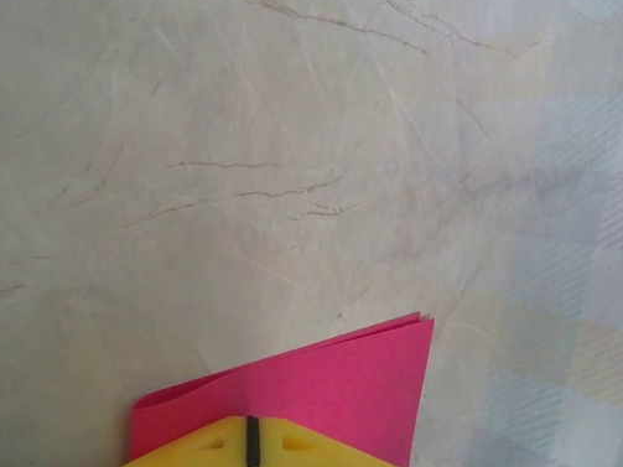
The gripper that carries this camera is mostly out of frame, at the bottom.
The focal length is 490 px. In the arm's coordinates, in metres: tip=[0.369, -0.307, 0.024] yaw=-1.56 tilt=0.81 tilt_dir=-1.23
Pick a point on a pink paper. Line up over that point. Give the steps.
Pink paper: pixel (349, 387)
Going straight down, the gripper lands at: (241, 438)
Offset right in the image ≈ 0.034 m
Offset up in the image ≈ 0.000 m
Image right, in the arm's axes = (cos(yaw), sin(yaw)) = (cos(-1.56), sin(-1.56)) = (0.011, -1.000)
Image up, in the arm's axes = (-sin(yaw), cos(yaw)) = (1.000, 0.011)
Move = offset right × image right + offset up × image up = 0.034 × (0.011, -1.000) + 0.000 × (1.000, 0.011) = (0.000, -0.034) m
New position = tip + move = (0.369, -0.307) + (0.000, -0.034) = (0.369, -0.341) m
Distance to move = √(0.000² + (-0.034)²) = 0.034 m
Lined up before moving (within 0.02 m)? 0.034 ≥ 0.02, so no
